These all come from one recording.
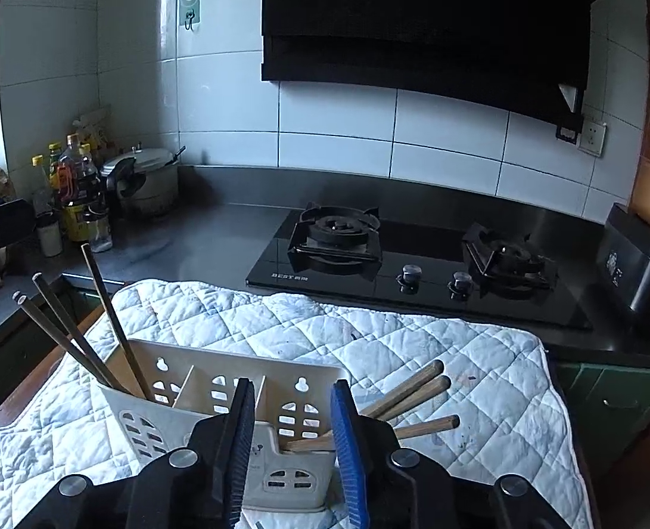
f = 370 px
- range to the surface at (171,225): 92.8 cm
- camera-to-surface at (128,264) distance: 73.3 cm
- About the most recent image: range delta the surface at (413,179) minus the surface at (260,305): 44.4 cm
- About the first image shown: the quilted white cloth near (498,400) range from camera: 42.4 cm
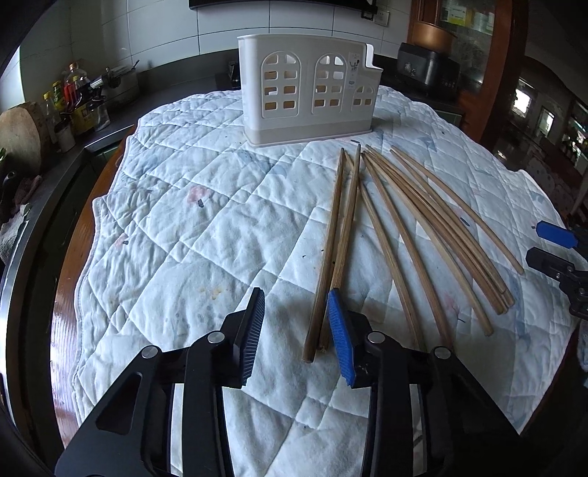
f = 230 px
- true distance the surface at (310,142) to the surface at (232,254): 18.9 cm
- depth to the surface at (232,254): 16.4 cm
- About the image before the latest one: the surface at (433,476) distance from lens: 7.3 cm
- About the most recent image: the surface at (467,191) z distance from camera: 23.5 cm
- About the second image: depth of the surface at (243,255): 16.4 cm
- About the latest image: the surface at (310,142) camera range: 27.6 cm
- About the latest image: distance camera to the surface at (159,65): 64.1 cm
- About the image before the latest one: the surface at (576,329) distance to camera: 63.0 cm
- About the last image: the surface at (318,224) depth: 18.5 cm
